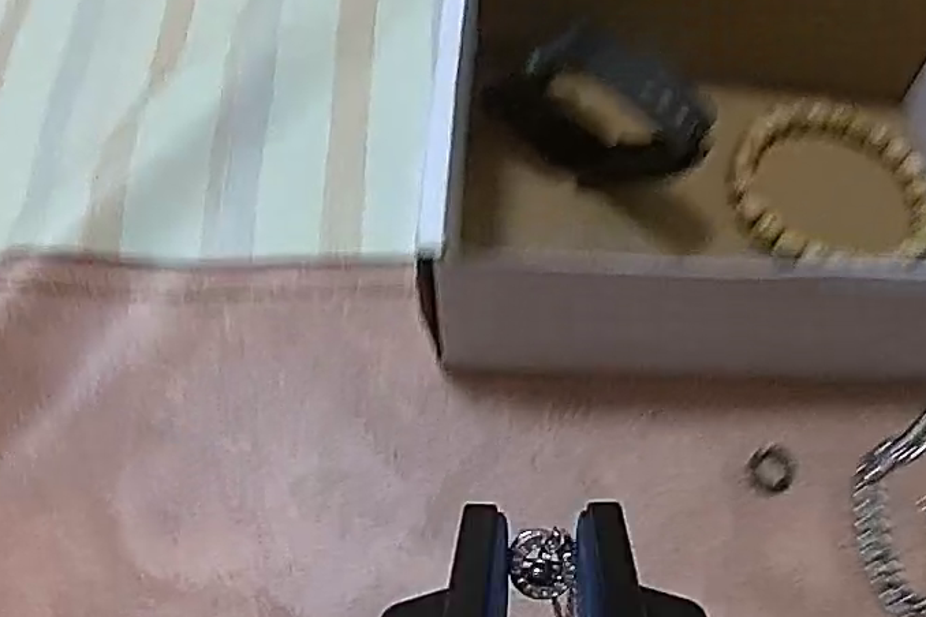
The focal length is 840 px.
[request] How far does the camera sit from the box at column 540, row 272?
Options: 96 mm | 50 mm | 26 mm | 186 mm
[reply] 186 mm
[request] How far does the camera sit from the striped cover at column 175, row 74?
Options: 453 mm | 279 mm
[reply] 279 mm
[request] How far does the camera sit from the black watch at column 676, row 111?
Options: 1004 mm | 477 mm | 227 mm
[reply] 227 mm
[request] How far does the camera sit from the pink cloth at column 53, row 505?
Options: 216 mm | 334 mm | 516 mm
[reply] 216 mm
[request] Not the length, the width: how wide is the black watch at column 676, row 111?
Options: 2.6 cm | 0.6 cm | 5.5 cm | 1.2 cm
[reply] 5.5 cm
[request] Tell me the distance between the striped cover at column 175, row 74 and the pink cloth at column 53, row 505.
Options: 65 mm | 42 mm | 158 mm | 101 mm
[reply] 158 mm
